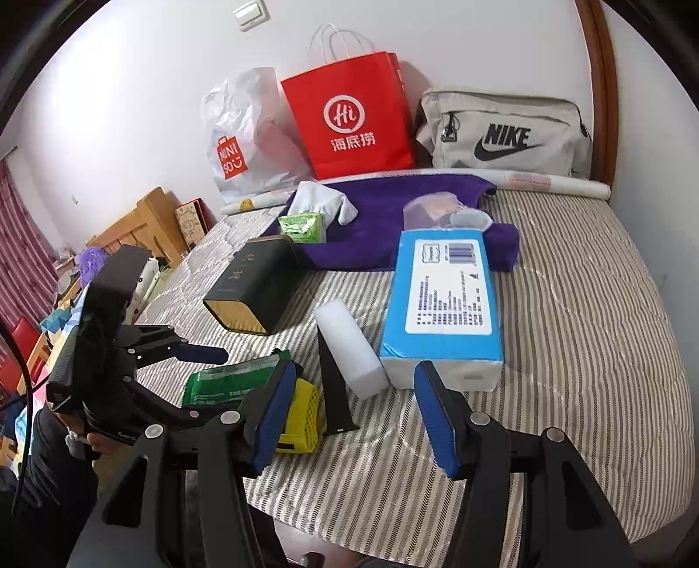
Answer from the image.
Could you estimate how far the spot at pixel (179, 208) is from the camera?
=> 33.9 inches.
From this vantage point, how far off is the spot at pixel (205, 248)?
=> 21.7 inches.
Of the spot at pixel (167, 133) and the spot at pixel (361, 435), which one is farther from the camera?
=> The spot at pixel (167, 133).
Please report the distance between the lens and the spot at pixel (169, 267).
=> 41.9 inches.
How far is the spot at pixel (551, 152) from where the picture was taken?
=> 13.4 inches.
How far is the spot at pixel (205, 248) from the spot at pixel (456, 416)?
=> 24.7 inches.
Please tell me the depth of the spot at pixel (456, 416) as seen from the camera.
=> 3.1 inches.
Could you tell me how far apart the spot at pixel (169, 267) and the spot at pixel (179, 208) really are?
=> 13.8 inches.
